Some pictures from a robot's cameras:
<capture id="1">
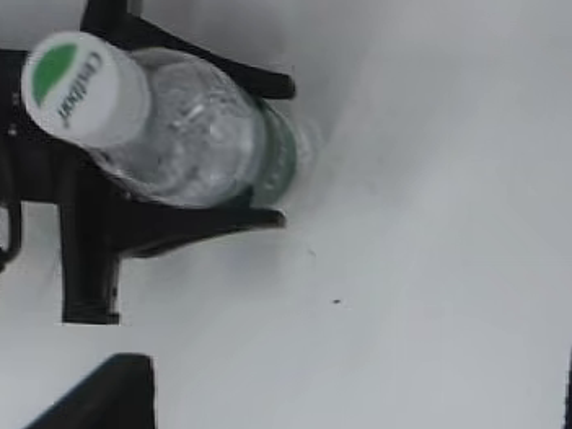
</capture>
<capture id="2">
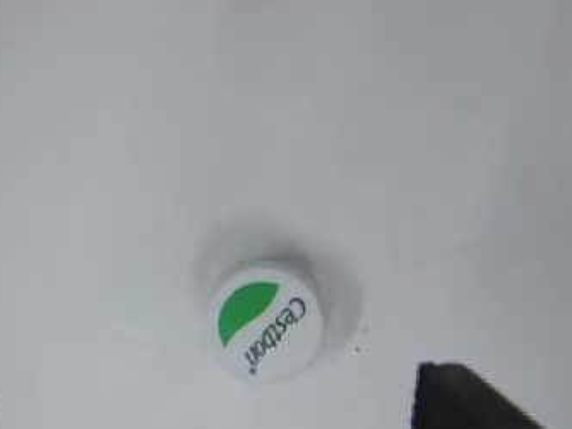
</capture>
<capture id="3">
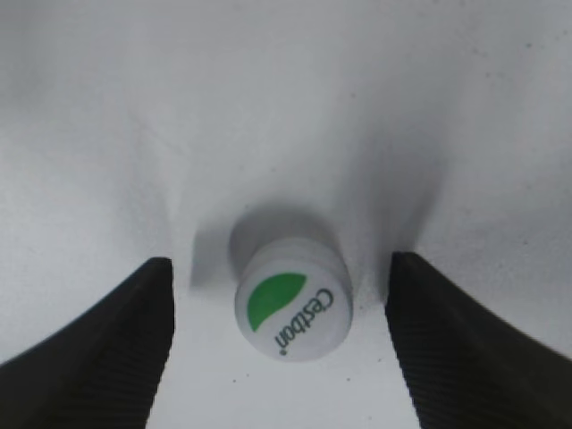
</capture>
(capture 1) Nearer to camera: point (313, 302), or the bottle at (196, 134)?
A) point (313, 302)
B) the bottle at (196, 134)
B
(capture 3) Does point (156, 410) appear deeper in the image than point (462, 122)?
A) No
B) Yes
B
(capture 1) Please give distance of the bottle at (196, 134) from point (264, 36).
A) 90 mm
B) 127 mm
B
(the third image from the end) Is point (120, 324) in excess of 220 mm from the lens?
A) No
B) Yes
B
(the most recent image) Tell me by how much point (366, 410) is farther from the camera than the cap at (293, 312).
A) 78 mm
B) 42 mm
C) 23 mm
C
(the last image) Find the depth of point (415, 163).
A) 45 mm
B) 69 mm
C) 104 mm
C
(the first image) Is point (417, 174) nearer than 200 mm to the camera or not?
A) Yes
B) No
B
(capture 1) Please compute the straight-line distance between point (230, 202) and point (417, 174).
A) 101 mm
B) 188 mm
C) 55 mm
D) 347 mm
A
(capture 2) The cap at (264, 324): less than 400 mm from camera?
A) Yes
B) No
A
